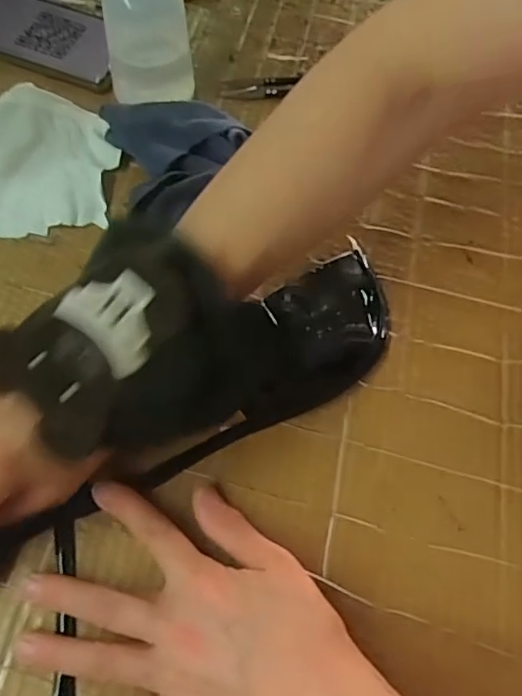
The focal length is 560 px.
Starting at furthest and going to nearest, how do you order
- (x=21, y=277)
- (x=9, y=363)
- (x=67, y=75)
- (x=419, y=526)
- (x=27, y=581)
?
(x=67, y=75) → (x=21, y=277) → (x=419, y=526) → (x=27, y=581) → (x=9, y=363)

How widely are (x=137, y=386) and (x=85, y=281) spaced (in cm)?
5.9

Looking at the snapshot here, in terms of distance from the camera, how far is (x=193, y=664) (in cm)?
25.8

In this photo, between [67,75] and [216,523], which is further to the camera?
[67,75]

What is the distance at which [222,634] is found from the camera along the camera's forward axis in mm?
260

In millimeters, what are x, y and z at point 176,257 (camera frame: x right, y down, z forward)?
(-41, -44, 265)

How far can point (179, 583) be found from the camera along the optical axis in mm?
277

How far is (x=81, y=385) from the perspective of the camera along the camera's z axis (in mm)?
258

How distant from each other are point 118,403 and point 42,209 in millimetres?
200

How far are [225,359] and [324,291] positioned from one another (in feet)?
0.369

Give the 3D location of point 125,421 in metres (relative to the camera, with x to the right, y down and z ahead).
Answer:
(-0.064, 0.034, 0.264)

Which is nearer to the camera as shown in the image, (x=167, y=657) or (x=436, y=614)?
(x=167, y=657)

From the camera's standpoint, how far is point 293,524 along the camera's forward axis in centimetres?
32.2

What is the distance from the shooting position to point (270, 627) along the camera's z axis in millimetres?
259

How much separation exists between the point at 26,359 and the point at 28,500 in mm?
70

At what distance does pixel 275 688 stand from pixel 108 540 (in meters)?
0.115

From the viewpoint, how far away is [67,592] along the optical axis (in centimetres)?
28.5

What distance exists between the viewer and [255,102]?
1.473ft

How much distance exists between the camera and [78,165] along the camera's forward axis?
39.7 centimetres

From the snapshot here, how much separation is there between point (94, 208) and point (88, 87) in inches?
5.02

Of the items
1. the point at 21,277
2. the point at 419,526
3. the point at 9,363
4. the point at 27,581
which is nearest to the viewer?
the point at 9,363

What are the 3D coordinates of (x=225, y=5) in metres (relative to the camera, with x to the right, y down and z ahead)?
(-0.032, -0.316, 0.495)

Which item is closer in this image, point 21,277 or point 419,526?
point 419,526
